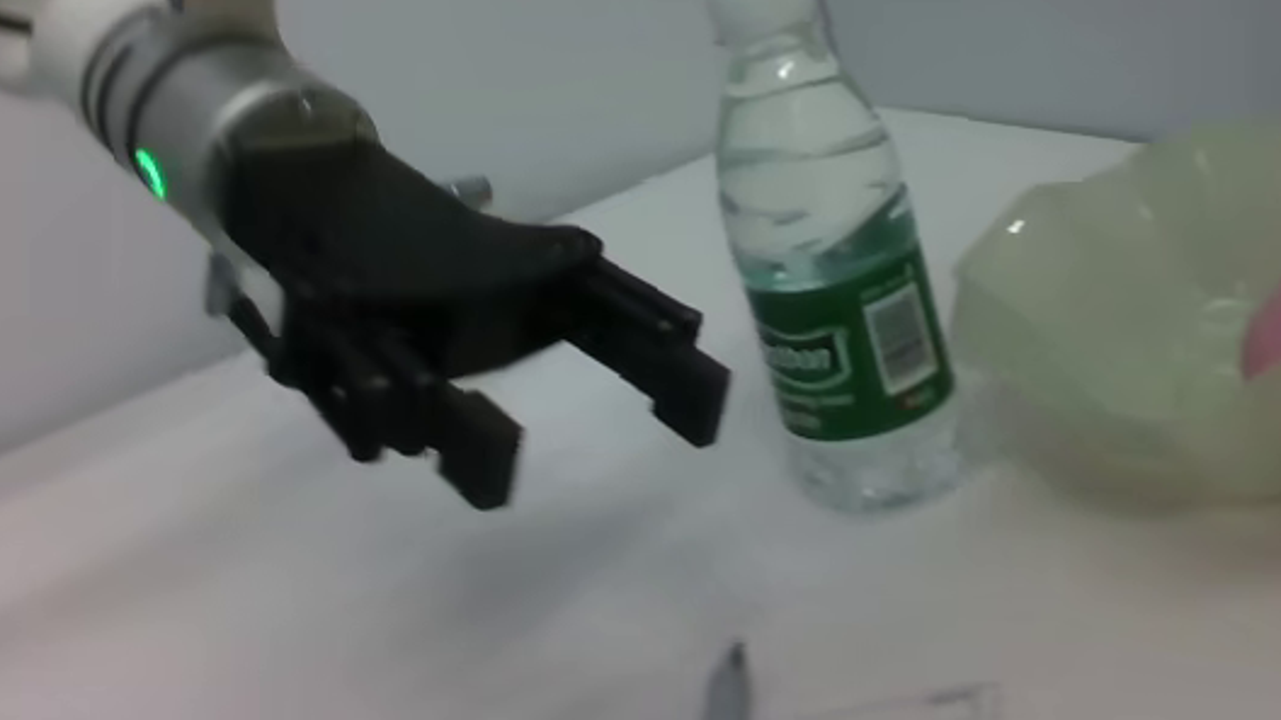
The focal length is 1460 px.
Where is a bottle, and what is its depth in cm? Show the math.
Pixel: (833, 263)
Edge pixels: (734, 258), (913, 214)
Size in the image = √((913 - 734)² + (258 - 214)²) = 184 px
Actual size ≈ 5.8 cm
Depth = focal length × actual size / size in the image = 1460 × 5.8 / 184 = 46.0 cm
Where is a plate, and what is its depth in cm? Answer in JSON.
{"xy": [1146, 340], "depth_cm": 51.9}
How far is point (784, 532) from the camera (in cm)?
48.2
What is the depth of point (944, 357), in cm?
47.3
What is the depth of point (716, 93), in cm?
96.0
